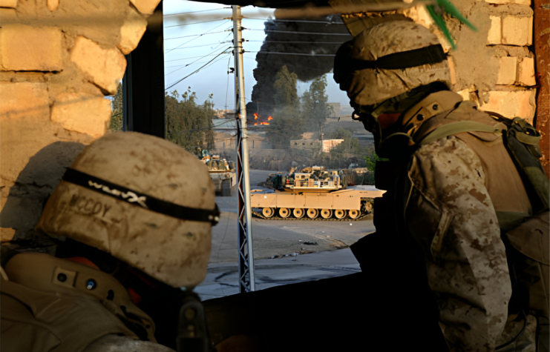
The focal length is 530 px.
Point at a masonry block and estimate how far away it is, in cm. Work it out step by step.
Position in the image: (82, 113)
Edge pixels: (52, 107), (109, 118)
Apparent span = sqrt((109 - 52)**2 + (118 - 107)**2) = 58 px
Real span ~ 18.0 cm
Distance = focal length * real span / apparent span = 530 * 18.0 / 58 = 164.5 cm
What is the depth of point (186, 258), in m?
1.46
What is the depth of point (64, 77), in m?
1.61
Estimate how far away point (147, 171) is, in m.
1.45
